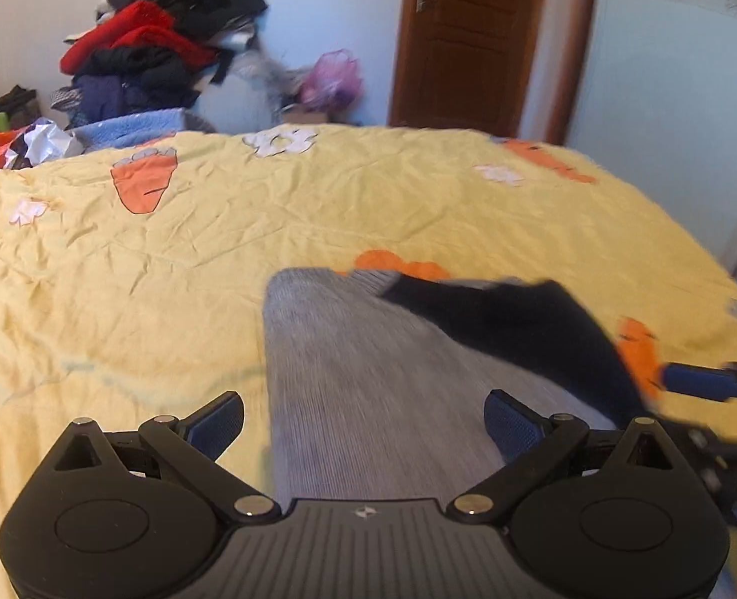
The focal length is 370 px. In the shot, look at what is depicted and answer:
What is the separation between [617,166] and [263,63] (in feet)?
4.854

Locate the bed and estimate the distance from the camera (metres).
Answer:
(170, 273), 0.263 metres

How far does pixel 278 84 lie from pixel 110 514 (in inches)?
71.64

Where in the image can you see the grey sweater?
(370, 373)

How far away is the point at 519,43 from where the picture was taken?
1791mm

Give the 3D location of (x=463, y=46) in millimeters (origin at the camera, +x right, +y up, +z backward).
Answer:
(559, 1489, -1784)

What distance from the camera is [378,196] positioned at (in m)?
0.369

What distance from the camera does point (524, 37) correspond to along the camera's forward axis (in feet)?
5.777

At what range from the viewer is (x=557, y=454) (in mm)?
73

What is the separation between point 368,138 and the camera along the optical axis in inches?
19.18

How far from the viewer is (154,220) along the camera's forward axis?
12.28 inches

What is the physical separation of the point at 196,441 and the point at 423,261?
23.2 cm

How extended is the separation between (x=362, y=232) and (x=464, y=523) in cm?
28.4

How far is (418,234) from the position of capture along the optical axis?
32.6 centimetres

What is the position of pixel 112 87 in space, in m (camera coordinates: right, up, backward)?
(-0.936, 0.782, -0.965)

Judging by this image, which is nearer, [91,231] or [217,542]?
[217,542]

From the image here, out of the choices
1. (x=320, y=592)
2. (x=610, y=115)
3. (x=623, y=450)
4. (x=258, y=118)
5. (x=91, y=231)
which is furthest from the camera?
(x=258, y=118)

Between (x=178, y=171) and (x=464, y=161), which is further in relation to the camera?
(x=464, y=161)

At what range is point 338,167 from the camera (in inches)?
16.05
